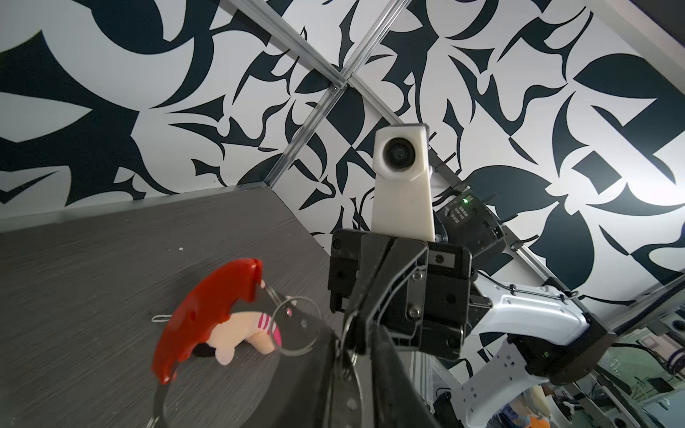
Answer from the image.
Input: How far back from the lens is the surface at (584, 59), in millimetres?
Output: 601 mm
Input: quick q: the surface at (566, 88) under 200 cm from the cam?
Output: yes
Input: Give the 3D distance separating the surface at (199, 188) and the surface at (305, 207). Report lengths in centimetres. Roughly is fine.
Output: 35 cm
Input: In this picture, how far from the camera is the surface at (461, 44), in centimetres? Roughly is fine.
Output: 67 cm
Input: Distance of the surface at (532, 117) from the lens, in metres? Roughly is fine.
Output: 0.65 m
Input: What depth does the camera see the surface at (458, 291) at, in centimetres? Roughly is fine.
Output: 16 cm
